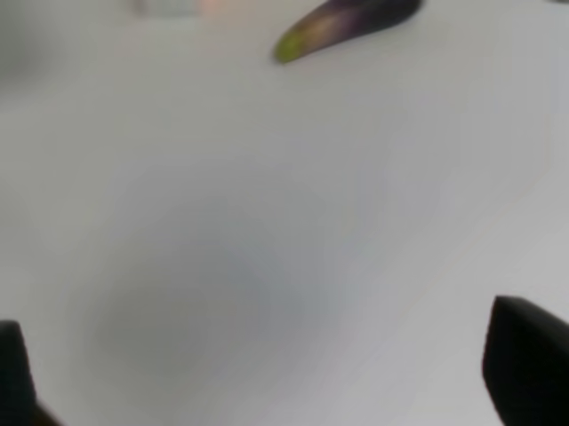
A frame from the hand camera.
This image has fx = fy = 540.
The range from the camera to the surface at (3, 301) is 381mm.
The segment joining the surface at (17, 42) and the surface at (36, 193) has a length of 166mm.
In the depth comparison of the surface at (311, 311) and the surface at (541, 114), the closer one is the surface at (311, 311).
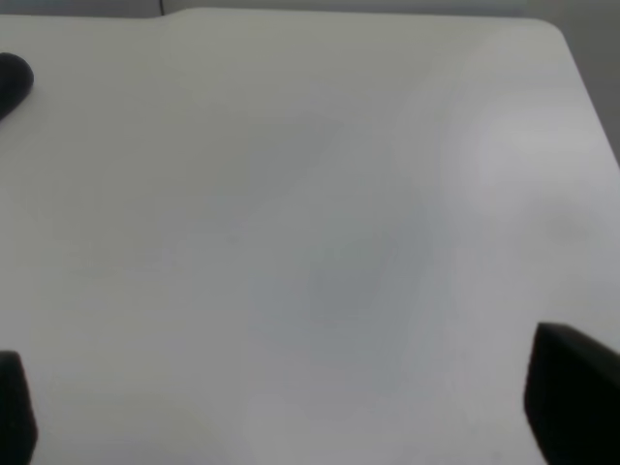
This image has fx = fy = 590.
The range from the camera to the surface at (62, 164) is 479mm.
The segment joining the surface at (157, 359) and the surface at (338, 259) has a length of 139mm.
In the depth comparison of the surface at (47, 383) and the surface at (248, 232), the closer one is the surface at (47, 383).
